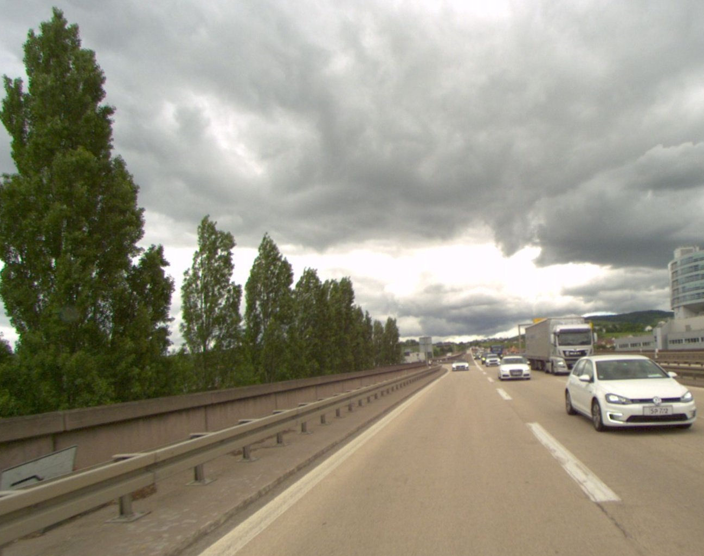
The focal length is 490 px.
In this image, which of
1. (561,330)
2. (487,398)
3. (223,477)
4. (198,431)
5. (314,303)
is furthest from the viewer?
(314,303)

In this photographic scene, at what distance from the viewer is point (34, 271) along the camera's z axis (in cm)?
2303

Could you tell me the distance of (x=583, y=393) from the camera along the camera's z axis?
958cm

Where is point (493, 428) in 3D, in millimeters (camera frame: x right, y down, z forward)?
(3083, 3256, 10074)

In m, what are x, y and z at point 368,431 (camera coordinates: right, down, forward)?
(0.42, 3.51, 11.14)

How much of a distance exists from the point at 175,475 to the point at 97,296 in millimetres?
17841

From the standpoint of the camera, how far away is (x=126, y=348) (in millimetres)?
21377

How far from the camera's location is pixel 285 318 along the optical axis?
42.1m

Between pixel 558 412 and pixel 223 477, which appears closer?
pixel 223 477

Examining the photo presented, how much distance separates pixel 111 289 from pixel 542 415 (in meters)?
18.0

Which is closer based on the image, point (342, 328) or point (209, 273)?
point (209, 273)

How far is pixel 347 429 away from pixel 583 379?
232 inches

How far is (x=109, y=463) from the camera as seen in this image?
645 centimetres

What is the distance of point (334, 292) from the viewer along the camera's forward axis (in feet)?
203

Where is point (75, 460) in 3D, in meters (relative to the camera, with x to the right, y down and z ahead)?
(-2.95, 2.05, 5.99)

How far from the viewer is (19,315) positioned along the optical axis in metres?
22.4

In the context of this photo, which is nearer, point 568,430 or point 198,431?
point 198,431

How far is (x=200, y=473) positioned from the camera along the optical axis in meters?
5.72

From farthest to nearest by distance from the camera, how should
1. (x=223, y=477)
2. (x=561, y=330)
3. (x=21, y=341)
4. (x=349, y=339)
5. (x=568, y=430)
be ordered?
1. (x=349, y=339)
2. (x=561, y=330)
3. (x=21, y=341)
4. (x=568, y=430)
5. (x=223, y=477)

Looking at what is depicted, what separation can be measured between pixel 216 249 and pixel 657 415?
2949 centimetres

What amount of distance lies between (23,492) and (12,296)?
19.4 metres

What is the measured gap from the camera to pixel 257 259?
149 feet

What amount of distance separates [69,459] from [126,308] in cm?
1776
